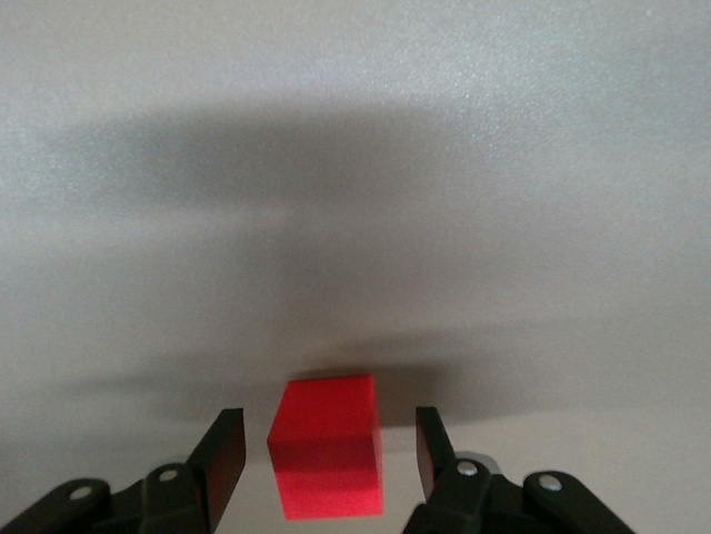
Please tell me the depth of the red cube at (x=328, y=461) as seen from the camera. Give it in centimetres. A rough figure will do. 15 centimetres.
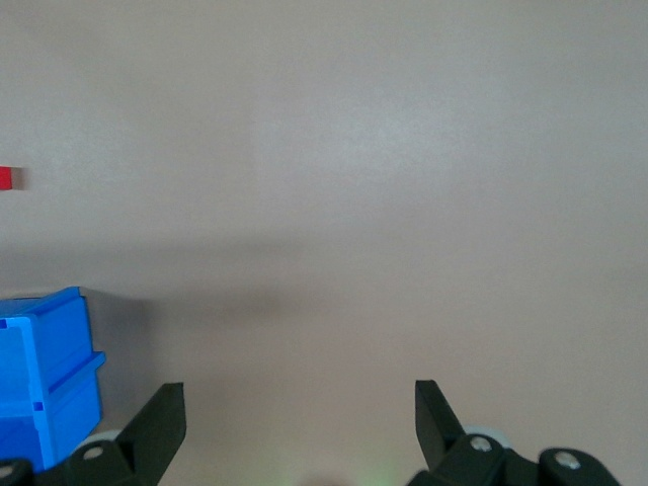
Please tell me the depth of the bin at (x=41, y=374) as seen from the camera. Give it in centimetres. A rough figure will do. 50 centimetres.
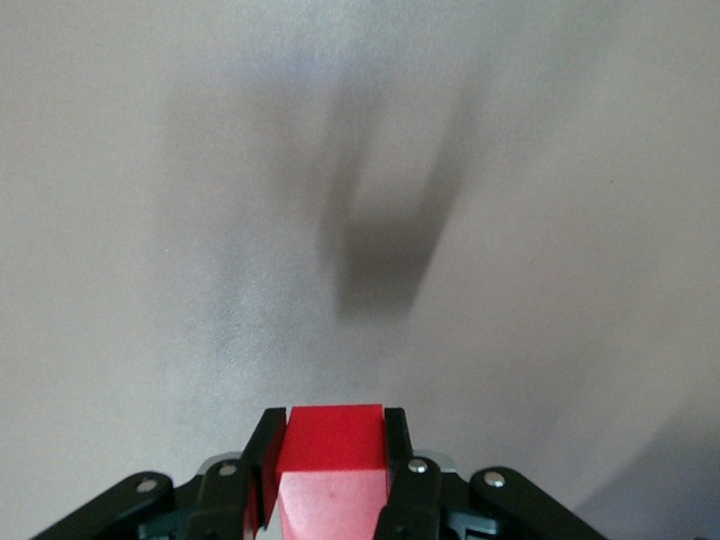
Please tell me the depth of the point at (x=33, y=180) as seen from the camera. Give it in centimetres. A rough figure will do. 18 centimetres.
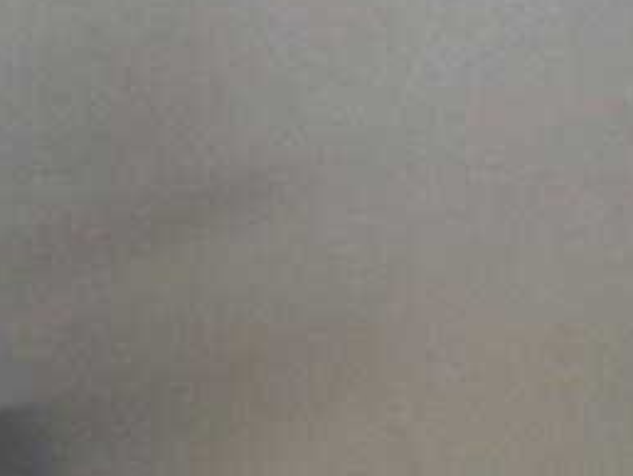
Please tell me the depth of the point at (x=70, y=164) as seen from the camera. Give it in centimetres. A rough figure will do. 53 centimetres.
